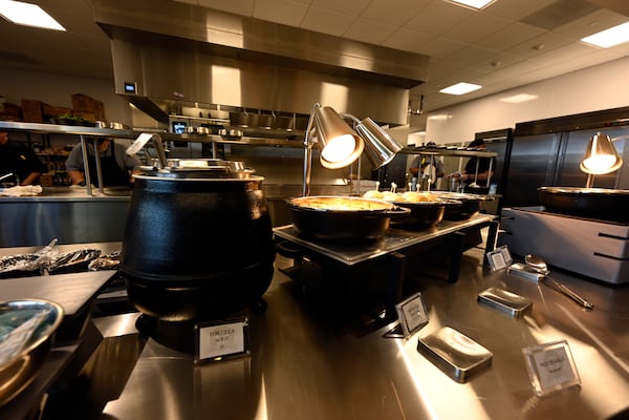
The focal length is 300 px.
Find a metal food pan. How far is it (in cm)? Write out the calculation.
Location: (454, 353)
Opposite edges: (418, 339), (489, 365)
Apparent size = sqrt((489 - 418)^2 + (365 - 339)^2) = 76 px
Real size ≈ 16.1 cm
Depth = focal length * real size / apparent size = 300 * 16.1 / 76 = 63.6 cm
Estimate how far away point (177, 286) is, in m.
0.581
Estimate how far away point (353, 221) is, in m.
0.744
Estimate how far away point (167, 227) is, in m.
0.583
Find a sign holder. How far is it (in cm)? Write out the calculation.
Location: (550, 368)
Opposite edges: (534, 345), (567, 386)
Apparent size = sqrt((567 - 534)^2 + (386 - 345)^2) = 53 px
Real size ≈ 10.7 cm
Depth = focal length * real size / apparent size = 300 * 10.7 / 53 = 60.6 cm
